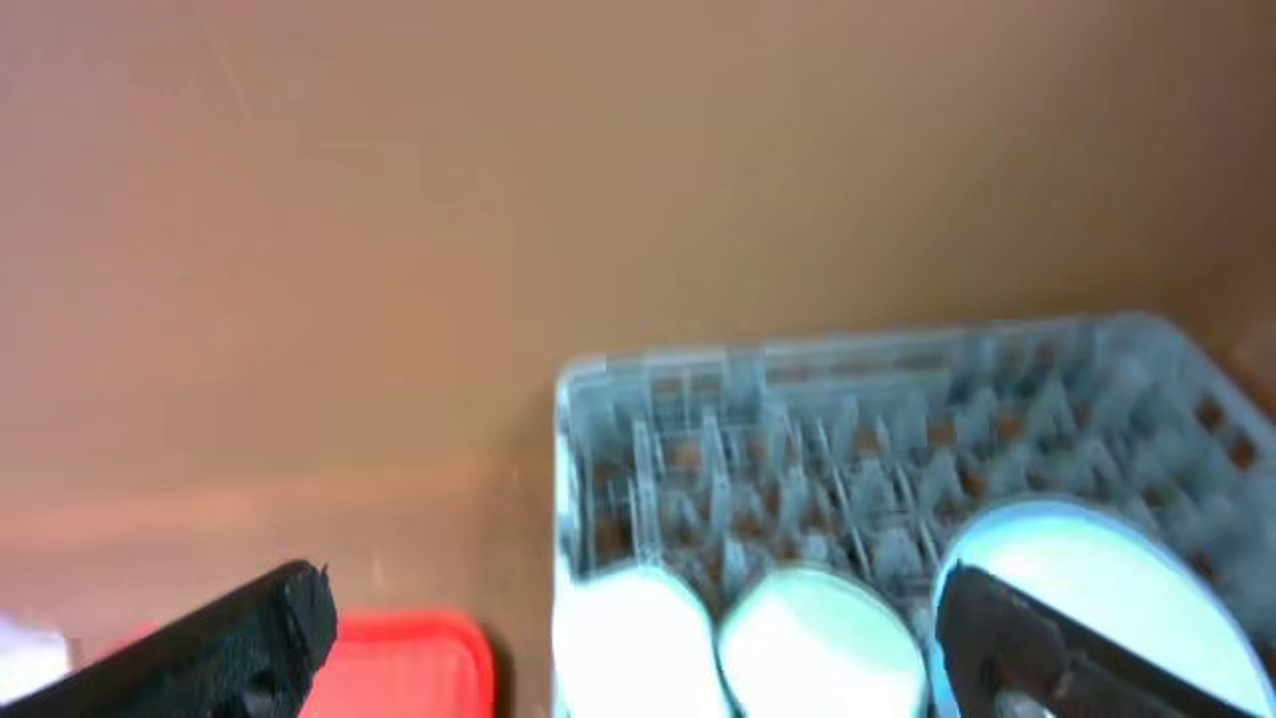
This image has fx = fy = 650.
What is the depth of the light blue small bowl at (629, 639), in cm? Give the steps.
Physical size ≈ 9.2 cm
Opposite edges: (553, 640), (712, 640)
Size in pixels = 712 − 553 = 159 px
Distance = focal length × physical size / size in pixels = 650 × 9.2 / 159 = 37.6 cm
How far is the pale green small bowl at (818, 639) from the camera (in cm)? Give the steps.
Physical size ≈ 11.3 cm
Opposite edges: (718, 642), (916, 642)
Size in pixels = 916 − 718 = 198 px
Distance = focal length × physical size / size in pixels = 650 × 11.3 / 198 = 37.1 cm
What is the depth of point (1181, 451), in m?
0.46
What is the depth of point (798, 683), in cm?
33.2
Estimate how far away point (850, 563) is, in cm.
48.3
